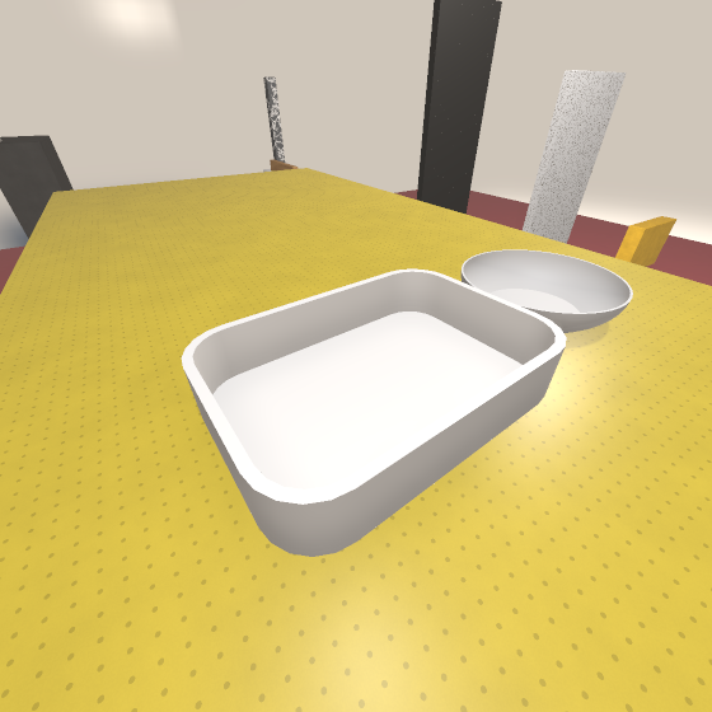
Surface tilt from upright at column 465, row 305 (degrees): 0°
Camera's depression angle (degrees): 36°
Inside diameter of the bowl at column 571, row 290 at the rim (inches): 6.5 inches
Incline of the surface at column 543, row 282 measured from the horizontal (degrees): 38°
